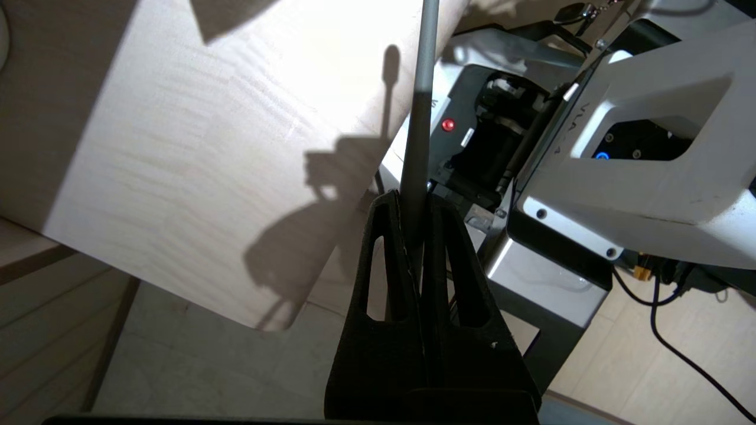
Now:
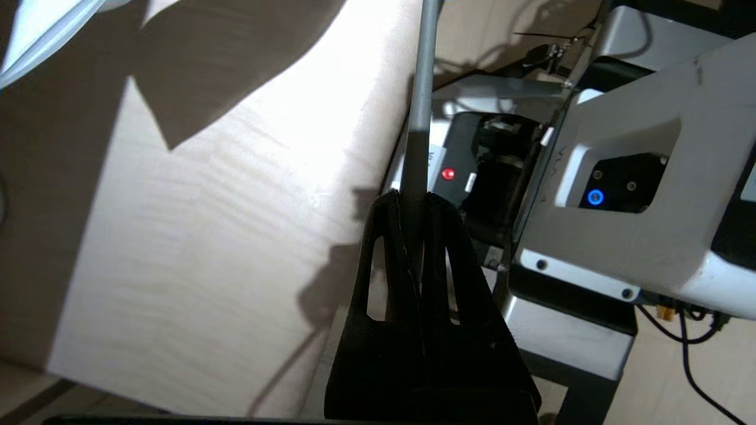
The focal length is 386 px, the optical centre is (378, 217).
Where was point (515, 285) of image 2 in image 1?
[513, 229]
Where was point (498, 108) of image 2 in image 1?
[508, 68]
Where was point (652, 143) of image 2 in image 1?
[686, 103]
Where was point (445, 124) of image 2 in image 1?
[455, 71]
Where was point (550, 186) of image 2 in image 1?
[566, 138]
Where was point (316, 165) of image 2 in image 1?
[360, 66]
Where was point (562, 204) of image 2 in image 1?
[577, 156]
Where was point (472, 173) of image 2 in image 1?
[471, 129]
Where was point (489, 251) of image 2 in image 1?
[471, 208]
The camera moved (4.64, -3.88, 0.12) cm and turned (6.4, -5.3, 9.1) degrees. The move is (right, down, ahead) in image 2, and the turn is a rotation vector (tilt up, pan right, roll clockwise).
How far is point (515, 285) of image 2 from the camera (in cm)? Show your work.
Match in image 1: (513, 229)
Lens distortion: small
Without the rotation = (513, 229) rotated by (-6.4, 5.3, -9.1) degrees = (559, 248)
Parallax in x = 559 - 515 = 44 px
Pixels from centre = 559 - 378 = 181 px
Depth = (focal length × move right - pixels from centre × move ahead) / parallax = (386 × 4.64 - 181 × 0.12) / 44 = (1791.04 - 21.72) / 44 = 1769.32 / 44 = 40.2 cm
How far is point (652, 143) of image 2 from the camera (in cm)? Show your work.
Match in image 1: (686, 103)
Lens distortion: small
Without the rotation = (686, 103) rotated by (-6.4, 5.3, -9.1) degrees = (716, 90)
Parallax in x = 716 - 652 = 64 px
Pixels from centre = 716 - 378 = 338 px
Depth = (focal length × move right - pixels from centre × move ahead) / parallax = (386 × 4.64 - 338 × 0.12) / 64 = (1791.04 - 40.56) / 64 = 1750.48 / 64 = 27.4 cm
